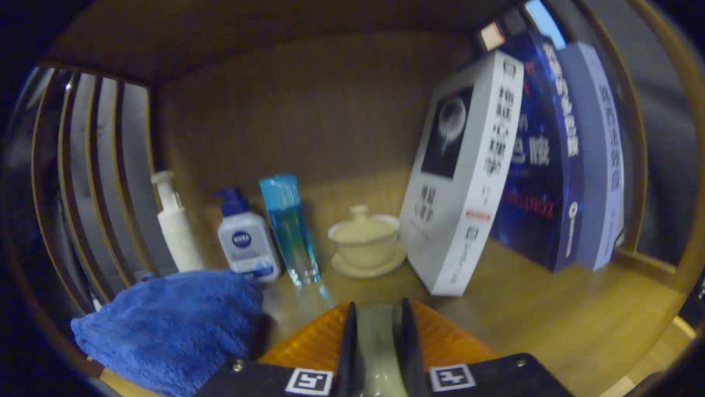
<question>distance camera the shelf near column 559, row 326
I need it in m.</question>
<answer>Roughly 0.116 metres.</answer>
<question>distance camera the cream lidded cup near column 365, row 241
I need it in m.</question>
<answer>Roughly 0.240 metres.</answer>
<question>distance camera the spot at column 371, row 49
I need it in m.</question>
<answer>Roughly 0.317 metres.</answer>
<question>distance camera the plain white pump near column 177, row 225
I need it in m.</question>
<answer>Roughly 0.262 metres.</answer>
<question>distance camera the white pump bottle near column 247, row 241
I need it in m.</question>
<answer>Roughly 0.278 metres.</answer>
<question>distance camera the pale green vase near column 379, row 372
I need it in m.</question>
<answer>Roughly 0.079 metres.</answer>
